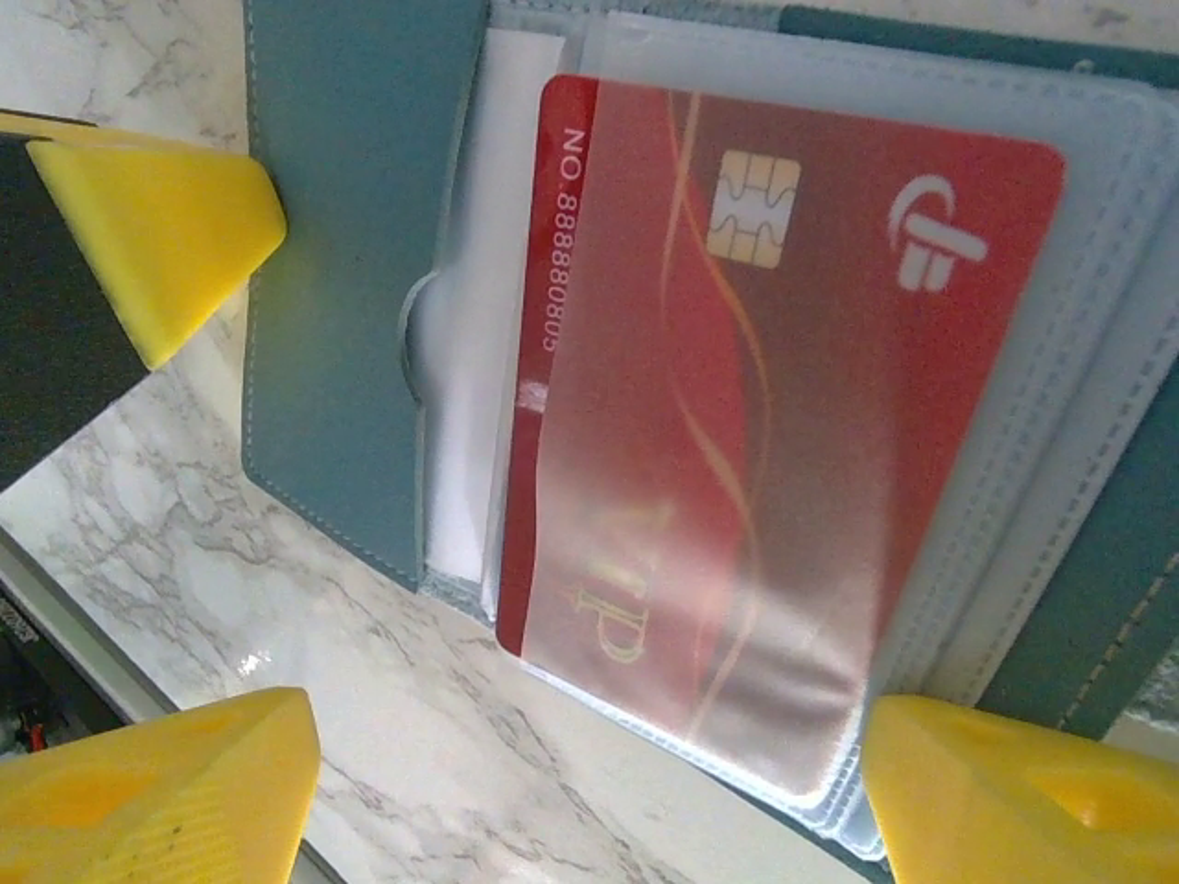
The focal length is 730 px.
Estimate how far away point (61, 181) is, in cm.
9.9
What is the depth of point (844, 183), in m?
0.071
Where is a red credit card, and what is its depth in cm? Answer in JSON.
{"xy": [770, 290], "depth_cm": 7.7}
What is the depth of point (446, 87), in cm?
10.4
